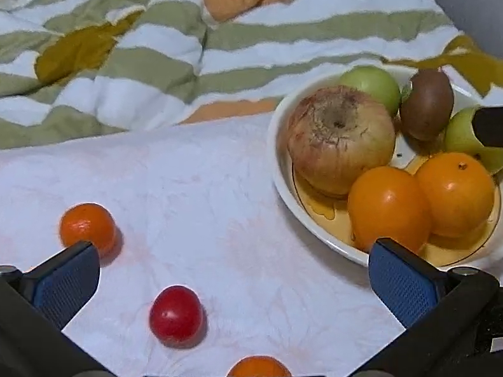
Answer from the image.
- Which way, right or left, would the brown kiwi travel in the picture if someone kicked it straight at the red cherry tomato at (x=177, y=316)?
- left
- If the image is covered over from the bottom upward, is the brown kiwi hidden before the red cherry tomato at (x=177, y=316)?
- no
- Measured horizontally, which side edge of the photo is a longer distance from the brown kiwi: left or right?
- left
